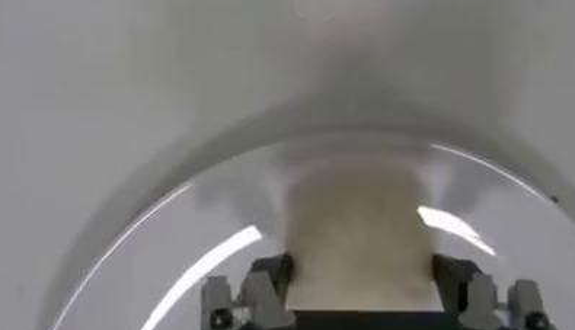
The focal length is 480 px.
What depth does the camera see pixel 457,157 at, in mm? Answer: Around 232 mm
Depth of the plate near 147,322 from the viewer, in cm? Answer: Around 23.8 cm
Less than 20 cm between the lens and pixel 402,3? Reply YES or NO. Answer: NO
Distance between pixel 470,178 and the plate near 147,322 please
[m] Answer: Around 0.174 m
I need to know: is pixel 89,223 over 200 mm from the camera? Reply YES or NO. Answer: YES
